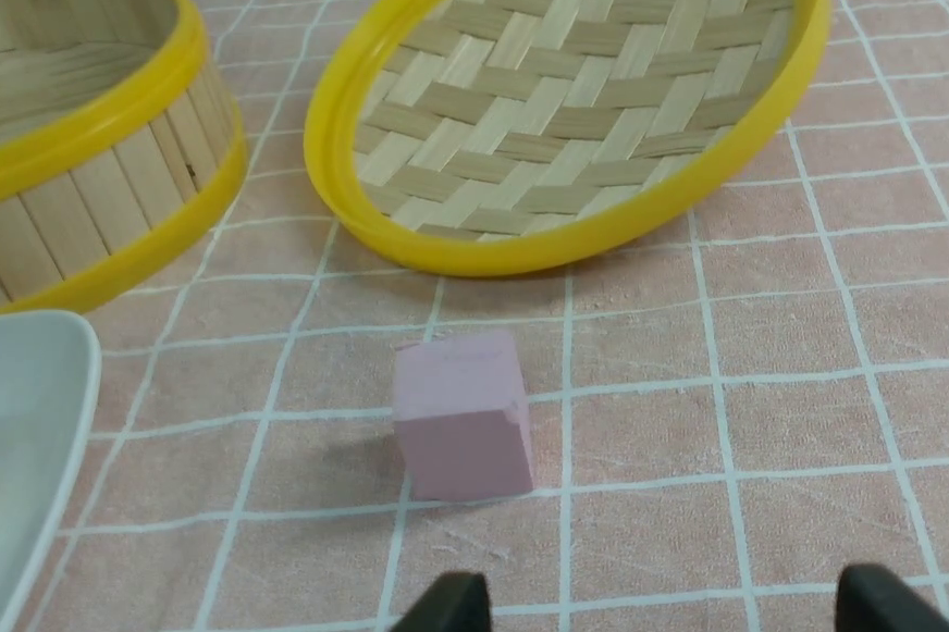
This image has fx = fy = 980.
**Looking at the picture, what's the actual width of the pink cube, in inches?**
1.5

